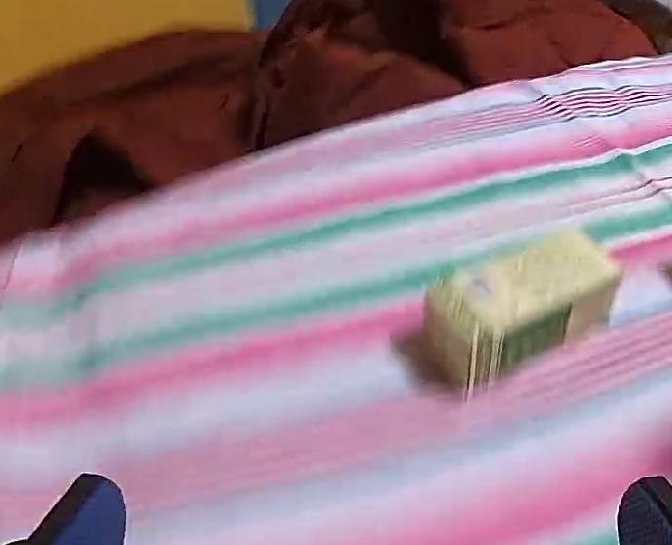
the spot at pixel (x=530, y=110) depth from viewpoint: 34cm.
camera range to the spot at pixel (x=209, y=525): 17cm.
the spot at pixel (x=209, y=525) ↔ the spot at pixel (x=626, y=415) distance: 15cm.
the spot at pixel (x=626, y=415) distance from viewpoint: 19cm.
